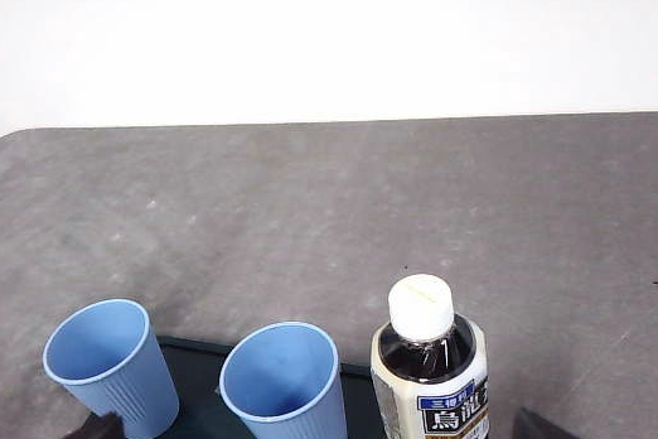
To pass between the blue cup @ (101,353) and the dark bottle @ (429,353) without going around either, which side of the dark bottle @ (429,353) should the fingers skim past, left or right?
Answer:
left
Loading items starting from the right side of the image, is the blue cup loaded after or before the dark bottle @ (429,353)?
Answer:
after
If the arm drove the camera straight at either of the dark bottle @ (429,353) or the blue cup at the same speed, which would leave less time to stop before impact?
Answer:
the dark bottle
